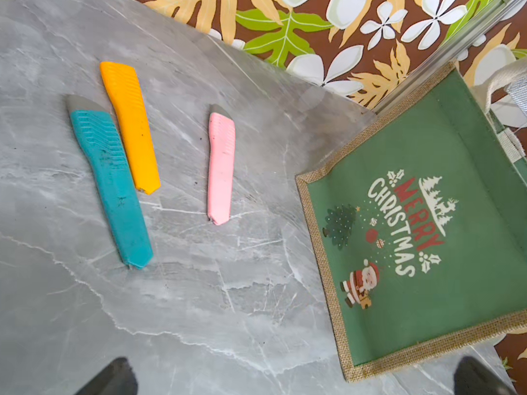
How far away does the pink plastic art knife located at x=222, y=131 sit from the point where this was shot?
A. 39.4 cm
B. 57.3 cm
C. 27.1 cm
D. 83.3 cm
A
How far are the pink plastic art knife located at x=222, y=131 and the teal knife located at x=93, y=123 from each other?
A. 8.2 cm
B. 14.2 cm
B
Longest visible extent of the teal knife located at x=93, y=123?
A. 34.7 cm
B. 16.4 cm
B
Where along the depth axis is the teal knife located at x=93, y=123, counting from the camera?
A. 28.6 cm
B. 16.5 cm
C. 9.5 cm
A
